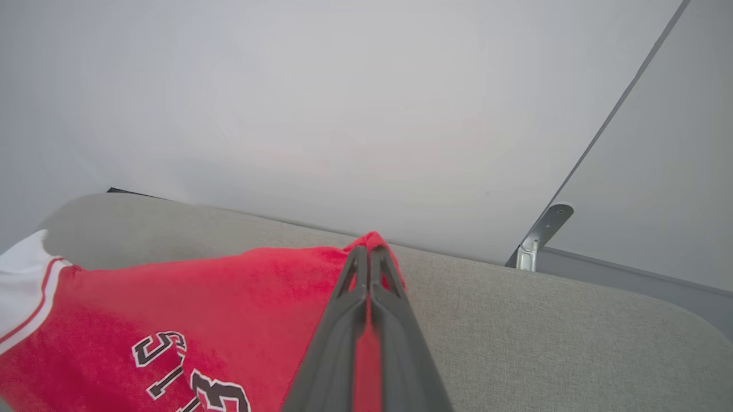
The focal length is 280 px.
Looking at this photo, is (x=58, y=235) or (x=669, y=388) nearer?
(x=669, y=388)

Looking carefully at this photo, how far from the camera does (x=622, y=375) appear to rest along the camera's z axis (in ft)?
0.933

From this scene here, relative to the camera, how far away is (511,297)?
337 millimetres

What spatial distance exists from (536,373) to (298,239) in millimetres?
313

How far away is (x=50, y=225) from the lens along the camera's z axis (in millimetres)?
422

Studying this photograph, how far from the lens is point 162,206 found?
1.445 feet

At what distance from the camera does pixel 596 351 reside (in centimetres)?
29.9

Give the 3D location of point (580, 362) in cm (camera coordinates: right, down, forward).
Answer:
(23.2, 16.8, 29.2)

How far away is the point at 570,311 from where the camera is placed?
0.326 m

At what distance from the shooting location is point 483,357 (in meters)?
0.293

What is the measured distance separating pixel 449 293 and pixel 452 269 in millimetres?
33

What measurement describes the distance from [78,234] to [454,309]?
0.547m

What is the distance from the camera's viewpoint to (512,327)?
1.031ft

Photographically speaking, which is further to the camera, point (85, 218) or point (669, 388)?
point (85, 218)

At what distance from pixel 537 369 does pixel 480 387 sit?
66mm

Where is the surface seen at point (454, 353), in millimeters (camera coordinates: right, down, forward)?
(96, 157, 296)

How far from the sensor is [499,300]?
334 millimetres

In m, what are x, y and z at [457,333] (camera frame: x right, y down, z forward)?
(0.103, 0.141, 0.309)

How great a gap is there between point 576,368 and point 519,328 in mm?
65

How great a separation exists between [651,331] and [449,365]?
0.830 ft
